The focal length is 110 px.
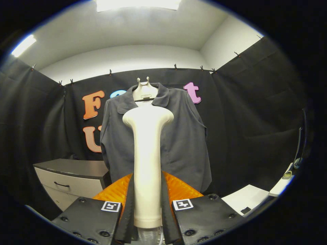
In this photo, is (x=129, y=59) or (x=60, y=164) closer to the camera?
(x=60, y=164)

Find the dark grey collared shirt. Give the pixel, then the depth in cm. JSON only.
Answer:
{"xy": [185, 136], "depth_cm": 43.8}

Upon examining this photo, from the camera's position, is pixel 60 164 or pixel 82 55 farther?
pixel 82 55

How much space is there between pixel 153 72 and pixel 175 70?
26.5 centimetres

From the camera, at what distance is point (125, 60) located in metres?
1.297

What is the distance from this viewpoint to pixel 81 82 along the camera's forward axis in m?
0.992

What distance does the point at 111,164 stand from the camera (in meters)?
0.367

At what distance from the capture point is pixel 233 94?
0.979 meters

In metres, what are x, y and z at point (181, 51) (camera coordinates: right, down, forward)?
(0.393, -1.437, 1.541)

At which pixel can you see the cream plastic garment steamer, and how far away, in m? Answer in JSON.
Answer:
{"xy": [147, 149], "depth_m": 0.127}

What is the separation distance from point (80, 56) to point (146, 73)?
1.426 meters

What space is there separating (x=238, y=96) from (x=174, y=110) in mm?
923

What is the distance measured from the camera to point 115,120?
1.387 ft

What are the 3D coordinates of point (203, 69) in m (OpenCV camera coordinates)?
(0.549, -0.769, 1.193)

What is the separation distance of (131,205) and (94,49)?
2.268 m

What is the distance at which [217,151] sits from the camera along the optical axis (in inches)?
41.08

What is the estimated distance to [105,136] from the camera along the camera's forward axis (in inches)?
15.43

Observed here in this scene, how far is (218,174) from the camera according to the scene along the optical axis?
99.7cm

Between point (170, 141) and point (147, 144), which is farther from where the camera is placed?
point (170, 141)
